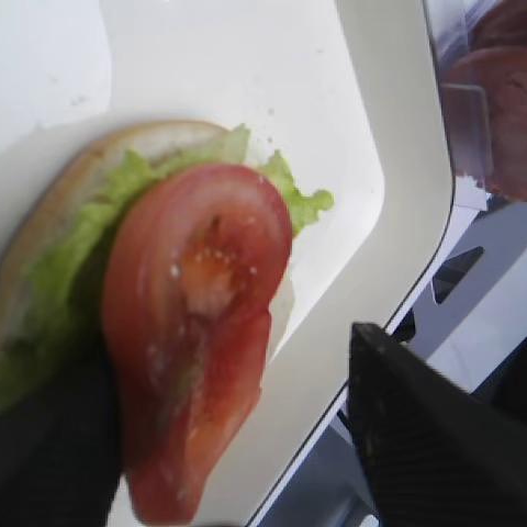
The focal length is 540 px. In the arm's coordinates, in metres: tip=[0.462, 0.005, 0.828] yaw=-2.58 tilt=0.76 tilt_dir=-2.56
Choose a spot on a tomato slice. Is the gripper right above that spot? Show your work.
Tomato slice: pixel (197, 331)
Spot straight below the gripper: (232, 354)
Gap right in the image ≈ -0.011 m
Gap up in the image ≈ 0.012 m
Image right, in the arm's axes = (cos(yaw), sin(yaw)) = (cos(-2.58), sin(-2.58)) = (-0.846, -0.533)
Image up, in the arm's axes = (-sin(yaw), cos(yaw)) = (0.533, -0.846)
Move = gap right * image right + gap up * image up = -0.011 * (-0.846, -0.533) + 0.012 * (0.533, -0.846) = (0.016, -0.004) m
Goal = tip + move = (0.462, 0.005) + (0.016, -0.004) = (0.478, 0.001) m
Length of the move = sqrt(0.016^2 + (-0.004)^2) = 0.016 m
Lined up (within 0.02 m)? 0.016 < 0.02, so yes
